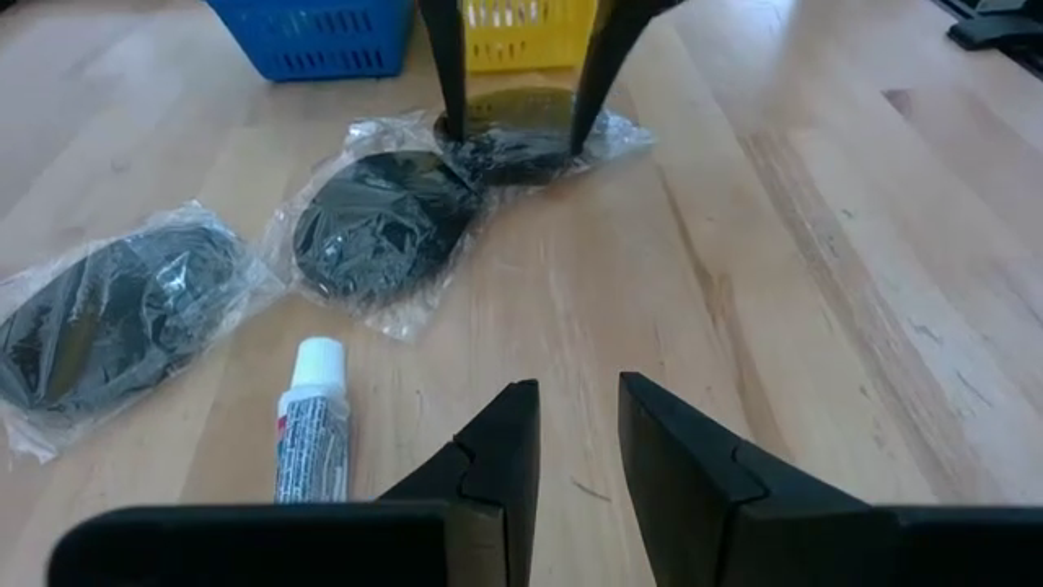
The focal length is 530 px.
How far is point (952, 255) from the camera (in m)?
0.219
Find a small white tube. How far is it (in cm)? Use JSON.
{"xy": [313, 413], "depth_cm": 15.9}
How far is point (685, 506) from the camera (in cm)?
7.2
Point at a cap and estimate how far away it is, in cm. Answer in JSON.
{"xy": [320, 351], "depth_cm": 17.8}
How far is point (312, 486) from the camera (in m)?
0.146
